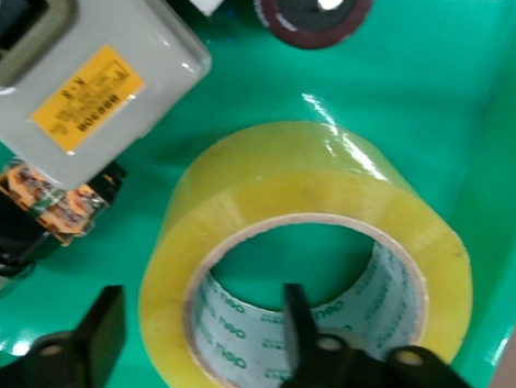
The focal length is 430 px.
**Question:** As the frame is displayed, does the green tray near [458, 73] sit down or up from the tape near [279, 174]? Return JSON.
**Answer:** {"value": "up"}

**Question:** For the green tray near [458, 73] to end up at the tape near [279, 174], does it shift right or left? Return JSON.
**Answer:** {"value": "left"}

